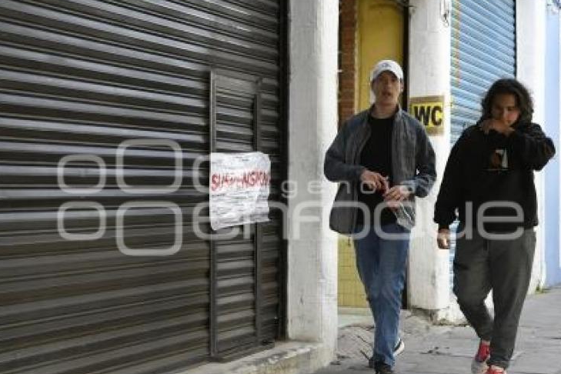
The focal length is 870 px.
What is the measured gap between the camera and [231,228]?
5.50 meters

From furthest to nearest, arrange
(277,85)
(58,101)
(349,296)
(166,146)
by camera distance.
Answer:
(349,296)
(277,85)
(166,146)
(58,101)

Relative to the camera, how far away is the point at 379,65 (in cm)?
556

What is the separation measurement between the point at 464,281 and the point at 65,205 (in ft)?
8.45

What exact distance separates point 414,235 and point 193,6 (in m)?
3.97

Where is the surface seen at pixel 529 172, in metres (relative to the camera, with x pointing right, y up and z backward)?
(1.53, 0.09, -5.38)

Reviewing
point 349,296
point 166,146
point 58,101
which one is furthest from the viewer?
point 349,296

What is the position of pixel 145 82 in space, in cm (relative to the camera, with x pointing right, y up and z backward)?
(-72, 56, -469)

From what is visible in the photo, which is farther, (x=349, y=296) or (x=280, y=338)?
(x=349, y=296)

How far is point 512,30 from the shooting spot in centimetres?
1157

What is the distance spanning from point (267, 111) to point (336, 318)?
5.16 ft

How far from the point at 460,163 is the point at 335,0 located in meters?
1.59

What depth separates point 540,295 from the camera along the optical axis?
38.2 ft

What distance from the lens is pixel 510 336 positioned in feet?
17.4

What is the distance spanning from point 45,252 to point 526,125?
3.00 m

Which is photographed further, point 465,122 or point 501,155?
point 465,122

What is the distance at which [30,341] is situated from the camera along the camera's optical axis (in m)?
3.90

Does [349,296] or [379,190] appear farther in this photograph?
[349,296]

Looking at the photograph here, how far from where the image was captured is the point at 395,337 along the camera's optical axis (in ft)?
18.1

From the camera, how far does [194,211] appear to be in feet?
16.9

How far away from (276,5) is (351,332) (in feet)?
8.80

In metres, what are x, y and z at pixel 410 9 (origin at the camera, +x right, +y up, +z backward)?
(1.26, 1.71, -8.46)

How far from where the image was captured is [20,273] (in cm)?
384
